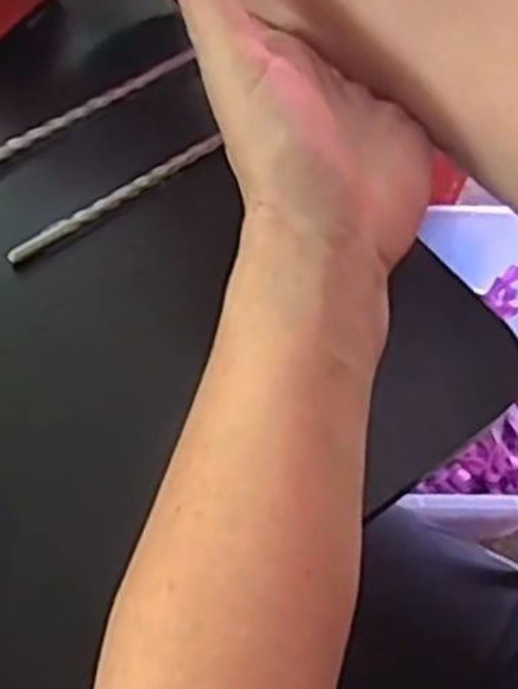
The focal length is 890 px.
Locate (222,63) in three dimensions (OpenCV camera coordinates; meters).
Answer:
(-0.013, -0.092, 0.306)

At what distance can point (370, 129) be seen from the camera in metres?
0.337

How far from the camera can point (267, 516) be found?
0.840 ft

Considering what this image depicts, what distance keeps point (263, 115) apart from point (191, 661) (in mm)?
174

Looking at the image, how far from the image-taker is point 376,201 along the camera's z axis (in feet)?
1.024

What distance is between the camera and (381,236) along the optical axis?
312 millimetres

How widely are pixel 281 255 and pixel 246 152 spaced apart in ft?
0.124

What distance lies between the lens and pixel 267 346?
0.930ft

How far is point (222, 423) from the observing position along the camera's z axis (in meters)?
0.277

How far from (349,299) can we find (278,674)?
0.123 metres

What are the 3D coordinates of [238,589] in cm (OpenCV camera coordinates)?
(-0.6, 6.9, 24.5)

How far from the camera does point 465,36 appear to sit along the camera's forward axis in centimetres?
31.9

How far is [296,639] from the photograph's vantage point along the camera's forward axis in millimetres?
253

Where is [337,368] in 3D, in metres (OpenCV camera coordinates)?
(0.025, 0.009, 0.289)

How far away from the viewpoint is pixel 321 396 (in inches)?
11.13

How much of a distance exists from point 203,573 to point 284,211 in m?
0.121
